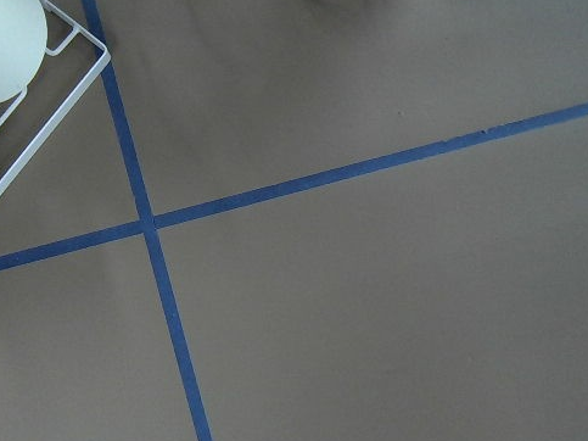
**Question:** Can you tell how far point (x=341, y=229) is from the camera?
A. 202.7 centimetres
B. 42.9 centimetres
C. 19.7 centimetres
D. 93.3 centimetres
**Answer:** B.

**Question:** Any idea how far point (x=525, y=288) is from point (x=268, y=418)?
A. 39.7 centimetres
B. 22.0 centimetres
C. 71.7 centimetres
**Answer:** B.

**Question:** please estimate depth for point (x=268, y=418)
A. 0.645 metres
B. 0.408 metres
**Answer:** B.

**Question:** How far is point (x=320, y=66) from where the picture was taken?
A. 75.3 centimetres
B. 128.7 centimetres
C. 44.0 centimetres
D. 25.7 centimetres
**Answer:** C.

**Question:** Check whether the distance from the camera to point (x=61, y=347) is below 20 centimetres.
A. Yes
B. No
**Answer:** B.

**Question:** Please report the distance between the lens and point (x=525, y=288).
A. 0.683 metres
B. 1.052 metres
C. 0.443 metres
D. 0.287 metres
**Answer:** C.

